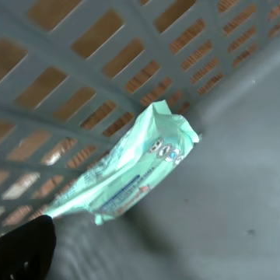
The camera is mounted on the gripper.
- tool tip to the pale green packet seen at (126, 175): 4 inches
